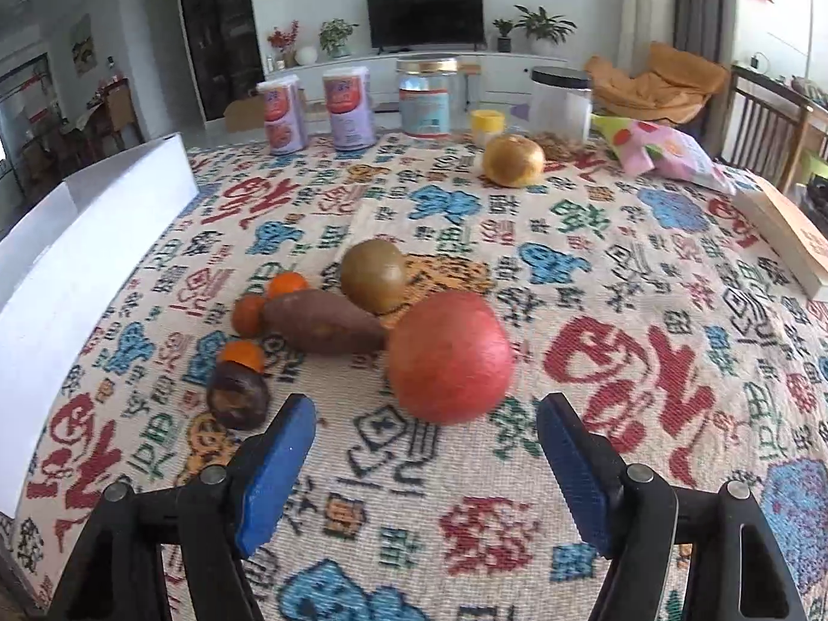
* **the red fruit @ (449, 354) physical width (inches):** 2.3
